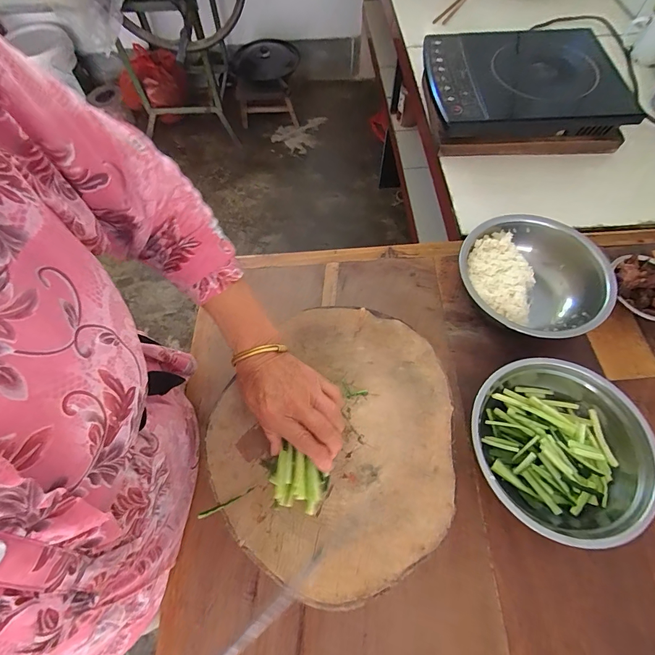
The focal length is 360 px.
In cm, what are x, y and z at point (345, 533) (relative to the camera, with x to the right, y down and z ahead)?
(1.7, 20.1, 36.0)

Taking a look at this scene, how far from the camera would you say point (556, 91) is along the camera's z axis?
655mm

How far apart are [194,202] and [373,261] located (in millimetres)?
329

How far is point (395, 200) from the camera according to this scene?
1.559 meters

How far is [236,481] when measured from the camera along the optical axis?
15.01 inches

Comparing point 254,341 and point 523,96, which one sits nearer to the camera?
point 254,341

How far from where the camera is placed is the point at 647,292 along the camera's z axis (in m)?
0.526

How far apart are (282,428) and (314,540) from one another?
11.2 cm

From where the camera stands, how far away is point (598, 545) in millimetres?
377

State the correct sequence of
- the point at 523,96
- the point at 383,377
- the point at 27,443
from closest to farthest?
the point at 27,443 < the point at 383,377 < the point at 523,96

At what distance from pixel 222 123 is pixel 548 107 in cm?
146.6

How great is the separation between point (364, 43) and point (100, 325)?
6.568ft

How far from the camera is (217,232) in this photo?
370 millimetres

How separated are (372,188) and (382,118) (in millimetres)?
398

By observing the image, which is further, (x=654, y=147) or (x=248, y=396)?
(x=654, y=147)

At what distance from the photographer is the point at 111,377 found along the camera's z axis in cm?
24.1

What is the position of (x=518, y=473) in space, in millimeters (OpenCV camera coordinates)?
(233, 178, 453)

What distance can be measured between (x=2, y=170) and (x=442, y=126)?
26.02 inches

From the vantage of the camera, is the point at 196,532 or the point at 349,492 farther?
the point at 196,532

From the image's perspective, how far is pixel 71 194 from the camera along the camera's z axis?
24.7cm

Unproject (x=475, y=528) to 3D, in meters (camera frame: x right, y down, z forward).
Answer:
(0.174, 0.235, 0.436)

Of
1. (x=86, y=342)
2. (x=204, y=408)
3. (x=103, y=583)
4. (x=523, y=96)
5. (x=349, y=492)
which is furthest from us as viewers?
(x=523, y=96)

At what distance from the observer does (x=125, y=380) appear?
0.253 metres
